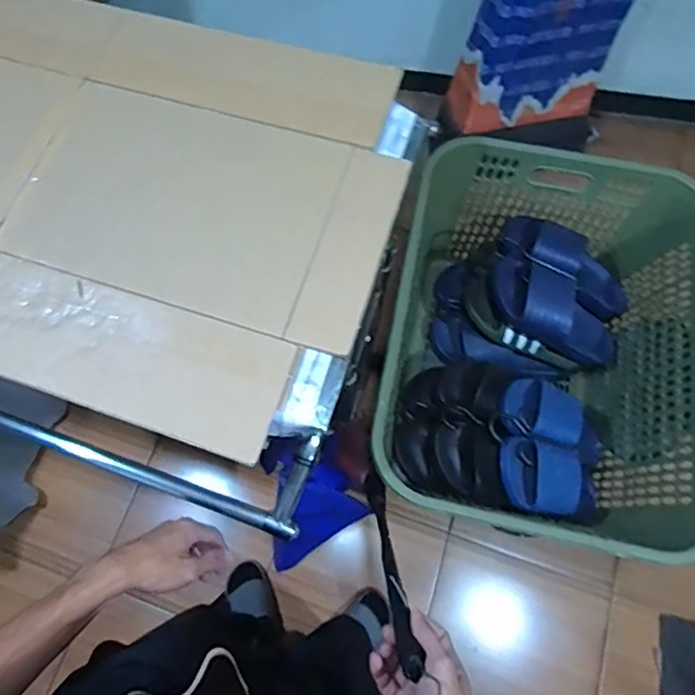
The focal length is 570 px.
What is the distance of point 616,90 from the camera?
5.772 ft

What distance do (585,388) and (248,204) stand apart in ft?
2.356

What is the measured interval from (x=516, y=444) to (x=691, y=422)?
0.739ft

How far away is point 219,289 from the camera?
62.0 centimetres

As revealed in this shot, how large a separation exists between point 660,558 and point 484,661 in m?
0.882

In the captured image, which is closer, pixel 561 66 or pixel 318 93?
pixel 318 93

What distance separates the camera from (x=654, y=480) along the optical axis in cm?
82.9

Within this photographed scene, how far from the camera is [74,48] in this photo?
28.41 inches

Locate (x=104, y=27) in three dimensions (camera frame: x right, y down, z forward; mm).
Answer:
(-330, -435, 730)

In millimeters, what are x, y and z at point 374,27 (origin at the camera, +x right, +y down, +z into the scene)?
(92, -1095, 1899)

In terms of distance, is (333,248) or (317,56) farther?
(317,56)

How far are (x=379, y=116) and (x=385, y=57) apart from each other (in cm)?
145.3

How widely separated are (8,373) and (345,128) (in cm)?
46.7

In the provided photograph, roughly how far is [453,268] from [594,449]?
0.399 metres

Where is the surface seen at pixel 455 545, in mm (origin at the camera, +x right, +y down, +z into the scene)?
(260, 480, 1449)

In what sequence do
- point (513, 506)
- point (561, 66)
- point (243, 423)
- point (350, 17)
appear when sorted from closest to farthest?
1. point (243, 423)
2. point (513, 506)
3. point (561, 66)
4. point (350, 17)

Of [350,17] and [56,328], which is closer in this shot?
[56,328]

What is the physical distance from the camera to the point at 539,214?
3.228 ft

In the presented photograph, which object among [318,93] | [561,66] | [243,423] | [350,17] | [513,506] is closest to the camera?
[243,423]

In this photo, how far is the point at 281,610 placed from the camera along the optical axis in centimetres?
138.0

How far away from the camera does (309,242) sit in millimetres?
625

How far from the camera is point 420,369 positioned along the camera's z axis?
105.2cm

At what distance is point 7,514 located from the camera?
4.704 ft
